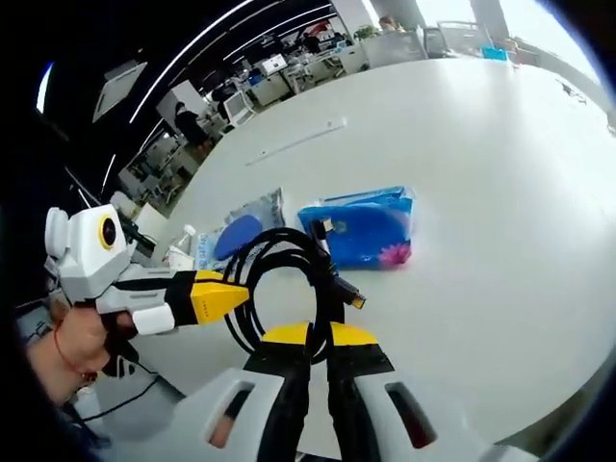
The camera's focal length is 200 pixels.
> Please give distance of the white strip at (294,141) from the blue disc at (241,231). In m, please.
My estimate is 0.28 m.
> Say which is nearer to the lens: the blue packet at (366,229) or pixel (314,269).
Pixel (314,269), I think.
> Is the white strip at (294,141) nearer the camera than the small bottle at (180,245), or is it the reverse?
The small bottle is closest.
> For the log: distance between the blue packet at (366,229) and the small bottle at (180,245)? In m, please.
Just about 0.39 m.
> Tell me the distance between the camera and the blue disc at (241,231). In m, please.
That's 0.34 m.
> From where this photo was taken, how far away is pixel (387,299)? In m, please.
Somewhere near 0.18 m.
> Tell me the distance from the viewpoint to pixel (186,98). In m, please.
3.41 m from the camera.
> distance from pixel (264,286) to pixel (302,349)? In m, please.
They're about 0.20 m apart.
